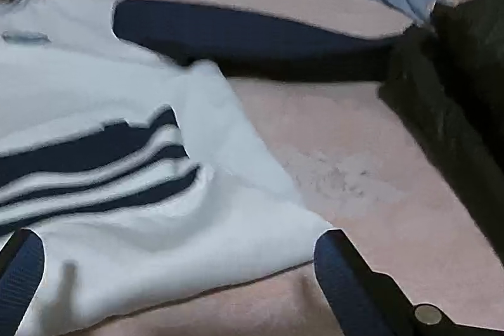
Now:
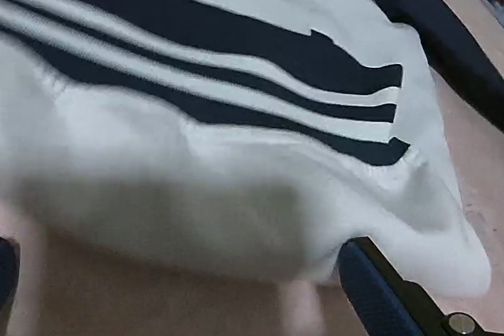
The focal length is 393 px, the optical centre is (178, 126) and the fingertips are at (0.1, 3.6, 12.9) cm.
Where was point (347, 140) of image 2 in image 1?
[128, 197]
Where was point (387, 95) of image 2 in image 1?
[157, 139]
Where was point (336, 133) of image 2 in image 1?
[116, 196]
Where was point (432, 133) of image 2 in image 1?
[235, 138]
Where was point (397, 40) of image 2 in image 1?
[186, 83]
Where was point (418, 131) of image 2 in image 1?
[218, 146]
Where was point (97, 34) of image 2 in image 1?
out of view
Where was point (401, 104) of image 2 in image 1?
[191, 134]
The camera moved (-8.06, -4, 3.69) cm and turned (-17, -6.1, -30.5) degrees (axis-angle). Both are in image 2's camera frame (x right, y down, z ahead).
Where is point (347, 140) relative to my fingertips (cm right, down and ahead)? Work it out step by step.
Same point in image 1: (128, 197)
Lens distortion: too large to triangulate
Estimated depth ≈ 16.9 cm
Right of the camera ≈ 7.7 cm
Down from the camera ≈ 0.7 cm
Offset = (right, down, depth) - fingertips = (7.7, 0.7, 16.9) - (0.1, 3.6, 12.9) = (7.6, -2.9, 4.0) cm
Between the fingers? no
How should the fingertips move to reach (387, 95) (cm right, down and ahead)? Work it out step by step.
Same point in image 1: (157, 139)
Lens distortion: too large to triangulate
Estimated depth ≈ 20.3 cm
Right of the camera ≈ 12.0 cm
Down from the camera ≈ -1.8 cm
Offset = (right, down, depth) - fingertips = (12.0, -1.8, 20.3) - (0.1, 3.6, 12.9) = (11.9, -5.4, 7.4) cm
Between the fingers? no
